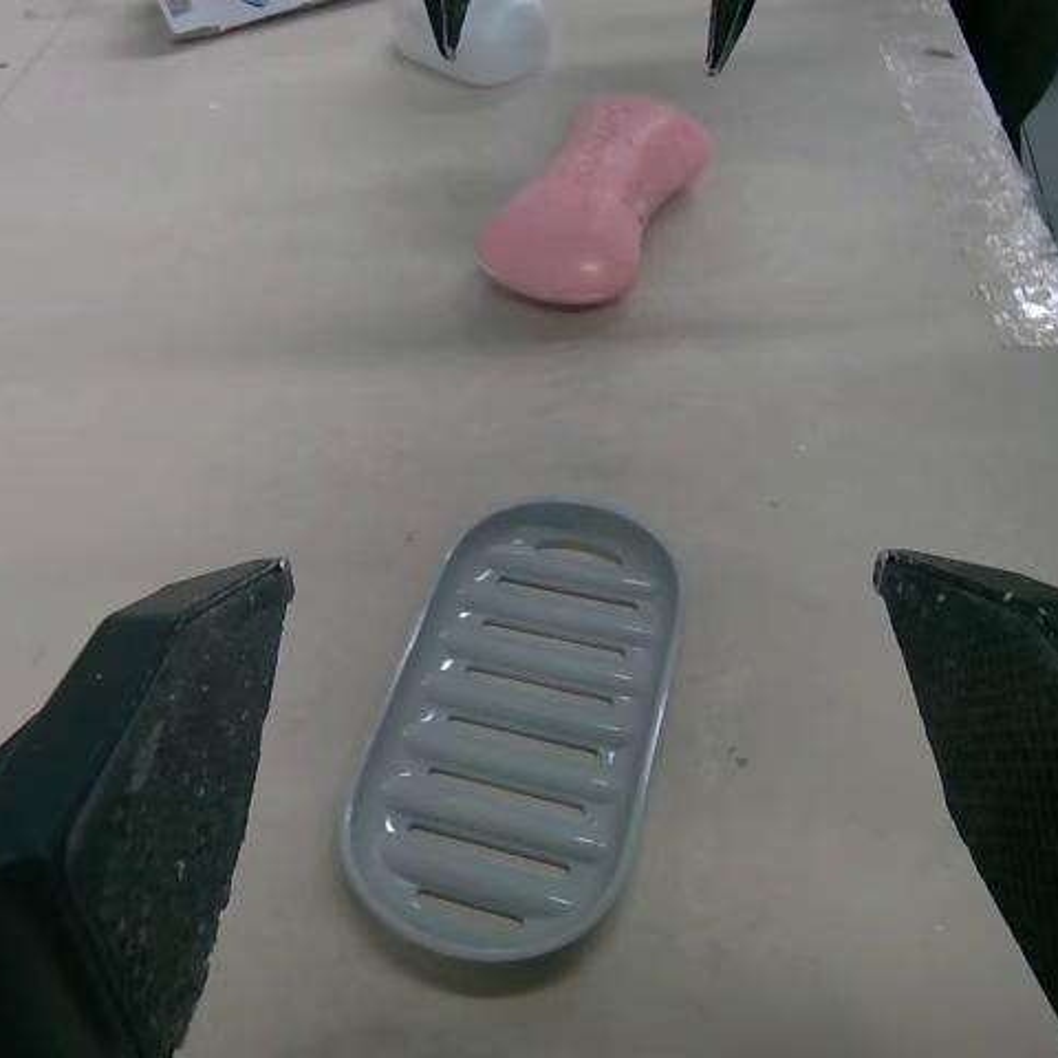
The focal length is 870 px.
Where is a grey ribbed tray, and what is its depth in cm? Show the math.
Location: (492, 816)
Endpoints: (441, 953), (614, 514)
Apparent size = √((614 - 441)² + (953 - 514)²) = 472 px
Real size ≈ 10.0 cm
Distance = focal length × real size / apparent size = 870 × 10.0 / 472 = 18.4 cm
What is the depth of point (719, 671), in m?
0.187
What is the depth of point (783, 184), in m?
0.289
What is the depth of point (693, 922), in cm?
15.7
